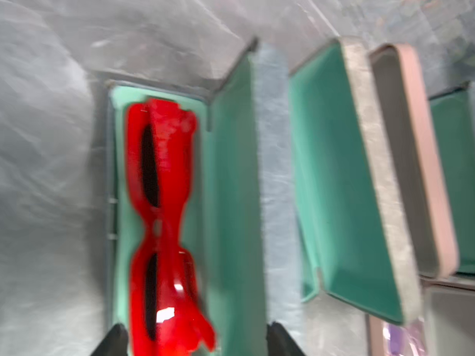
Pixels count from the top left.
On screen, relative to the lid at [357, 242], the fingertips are lower.
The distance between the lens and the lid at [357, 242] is 0.164 metres.
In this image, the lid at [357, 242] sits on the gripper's right.
